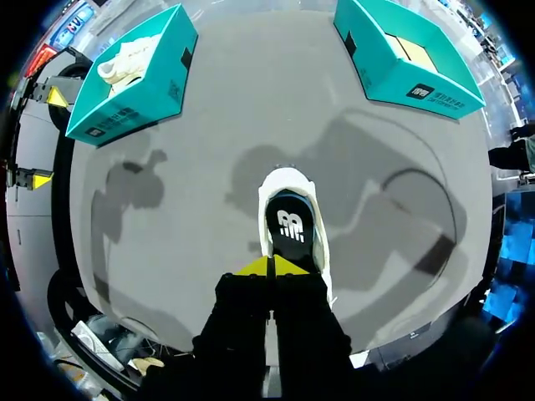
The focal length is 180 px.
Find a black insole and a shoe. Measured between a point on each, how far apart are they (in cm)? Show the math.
Black insole: at (288, 215), depth ≈ 20.8 cm
Shoe: at (292, 233), depth ≈ 22.4 cm
Offset in the image plane ≈ 2.7 cm
Depth offset = 22.4 - 20.8 = 1.6 cm
Total distance = √(offset in the image plane² + depth offset²) = √(2.7² + 1.6²) = 3.1 cm
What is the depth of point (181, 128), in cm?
32.2
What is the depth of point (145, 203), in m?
0.322
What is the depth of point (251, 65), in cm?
31.6
